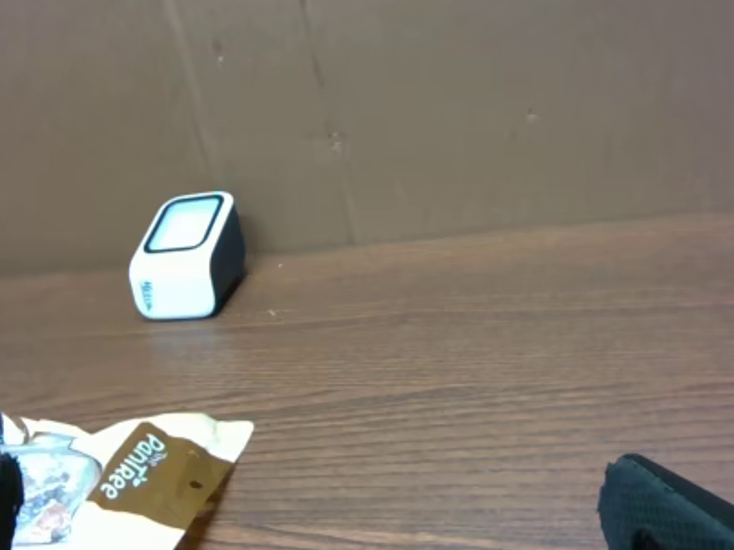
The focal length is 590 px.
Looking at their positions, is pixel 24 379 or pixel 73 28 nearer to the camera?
pixel 24 379

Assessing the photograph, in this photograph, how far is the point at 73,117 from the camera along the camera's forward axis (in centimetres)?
66.3

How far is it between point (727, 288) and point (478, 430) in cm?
23.4

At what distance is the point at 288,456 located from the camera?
0.374 meters

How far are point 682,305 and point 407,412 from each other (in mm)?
222

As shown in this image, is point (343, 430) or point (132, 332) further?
point (132, 332)

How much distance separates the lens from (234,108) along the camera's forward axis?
616 millimetres

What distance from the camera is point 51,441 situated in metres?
0.391

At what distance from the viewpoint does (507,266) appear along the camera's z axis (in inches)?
21.63

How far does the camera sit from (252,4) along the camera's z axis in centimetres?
56.3

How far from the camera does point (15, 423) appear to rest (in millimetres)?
401

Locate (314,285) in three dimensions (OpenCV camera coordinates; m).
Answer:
(-0.053, 0.010, 0.585)

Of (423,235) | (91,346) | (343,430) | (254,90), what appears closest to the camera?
(343,430)

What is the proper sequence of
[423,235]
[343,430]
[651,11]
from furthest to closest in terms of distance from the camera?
[423,235] → [651,11] → [343,430]

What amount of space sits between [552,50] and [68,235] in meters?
0.617

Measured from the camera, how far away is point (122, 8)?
589mm

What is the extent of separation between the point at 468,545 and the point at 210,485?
0.149 metres

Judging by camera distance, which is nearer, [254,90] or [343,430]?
[343,430]

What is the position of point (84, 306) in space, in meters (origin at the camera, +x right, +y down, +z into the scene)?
(-0.318, 0.036, 0.642)

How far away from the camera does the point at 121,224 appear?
0.721 metres

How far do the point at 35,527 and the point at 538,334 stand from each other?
1.164 ft

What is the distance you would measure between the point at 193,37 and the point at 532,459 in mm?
505

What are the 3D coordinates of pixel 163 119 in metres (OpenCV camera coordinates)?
(-0.228, -0.174, 0.640)
